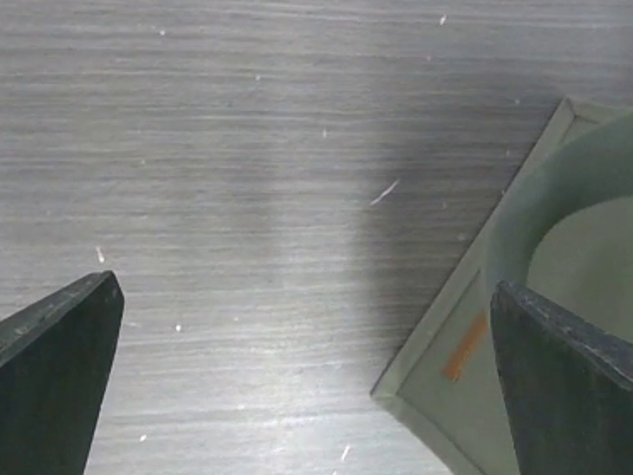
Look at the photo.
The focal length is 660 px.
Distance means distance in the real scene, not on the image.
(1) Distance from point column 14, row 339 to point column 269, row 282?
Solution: My estimate is 32.7 cm.
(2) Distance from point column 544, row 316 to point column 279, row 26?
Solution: My estimate is 34.3 cm.
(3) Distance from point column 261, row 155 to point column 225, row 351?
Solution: My estimate is 12.8 cm.
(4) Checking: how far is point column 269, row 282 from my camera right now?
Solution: It's 42.9 cm away.
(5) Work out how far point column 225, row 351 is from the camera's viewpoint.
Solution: I'd say 42.6 cm.
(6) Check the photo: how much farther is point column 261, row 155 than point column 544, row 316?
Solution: Point column 261, row 155 is farther by 30.4 cm.
